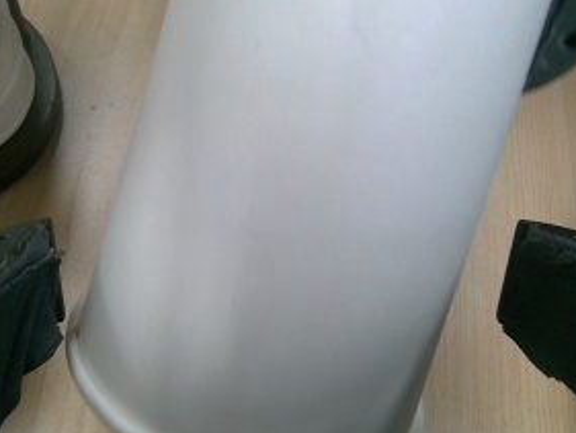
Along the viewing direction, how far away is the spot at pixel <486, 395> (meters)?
Maybe 0.189 meters.
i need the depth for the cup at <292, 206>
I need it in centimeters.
About 6.0 centimeters.
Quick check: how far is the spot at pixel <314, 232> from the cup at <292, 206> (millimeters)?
Roughly 5 millimeters in a straight line.
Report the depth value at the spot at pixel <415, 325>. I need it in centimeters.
It's roughly 7.0 centimeters from the lens.
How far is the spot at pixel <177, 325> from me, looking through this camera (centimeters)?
That's 6.3 centimeters.
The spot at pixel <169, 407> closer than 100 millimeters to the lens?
yes
